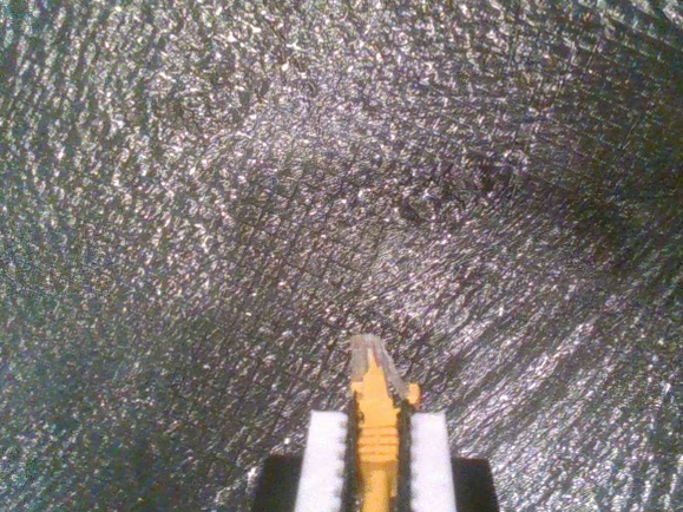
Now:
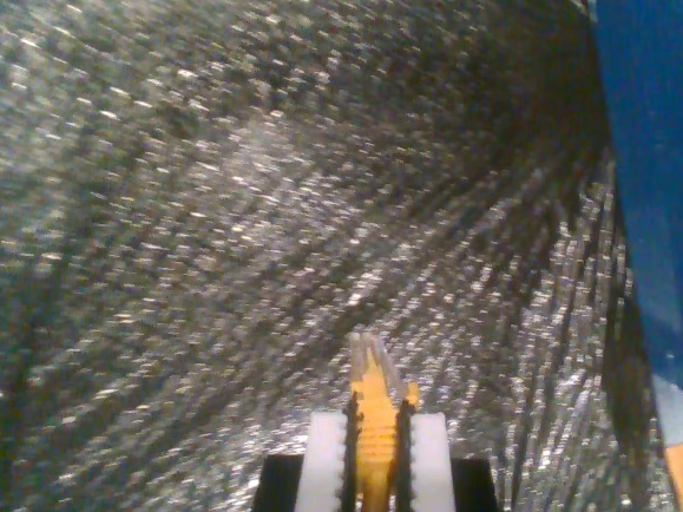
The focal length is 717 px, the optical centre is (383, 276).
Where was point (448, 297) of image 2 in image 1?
[661, 341]
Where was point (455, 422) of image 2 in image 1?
[682, 460]
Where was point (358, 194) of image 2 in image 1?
[567, 254]
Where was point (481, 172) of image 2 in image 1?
[680, 225]
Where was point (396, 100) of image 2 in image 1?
[595, 171]
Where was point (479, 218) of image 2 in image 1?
[682, 267]
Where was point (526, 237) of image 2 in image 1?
out of view
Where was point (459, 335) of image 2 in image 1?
[676, 376]
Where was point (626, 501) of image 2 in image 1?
out of view
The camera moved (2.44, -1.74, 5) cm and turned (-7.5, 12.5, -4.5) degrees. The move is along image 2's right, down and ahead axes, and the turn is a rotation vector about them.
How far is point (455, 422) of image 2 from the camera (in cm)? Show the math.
In image 1: (682, 460)
Lens distortion: small
Corrected for the turn = (682, 460) rotated by (7.5, -12.5, 4.5) degrees = (496, 369)
Shift in y = 369 - 422 = -53 px
Pixels from centre = 369 - 276 = 93 px
Depth = (focal length * move down - pixels from centre * move ahead) / shift = (717 * (-1.74) - 93 * 5) / (-53) = (-1247.58 - 465) / (-53) = -1712.58 / (-53) = 32.3 cm
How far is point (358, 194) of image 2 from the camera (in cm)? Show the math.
In image 1: (567, 254)
Lens distortion: small
Corrected for the turn = (567, 254) rotated by (7.5, -12.5, 4.5) degrees = (413, 169)
Shift in x = 413 - 358 = 55 px
Pixels from centre = 413 - 383 = 30 px
Depth = (focal length * move right - pixels from centre * move ahead) / shift = (717 * 2.44 - 30 * 5) / 55 = (1749.48 - 150) / 55 = 1599.48 / 55 = 29.1 cm
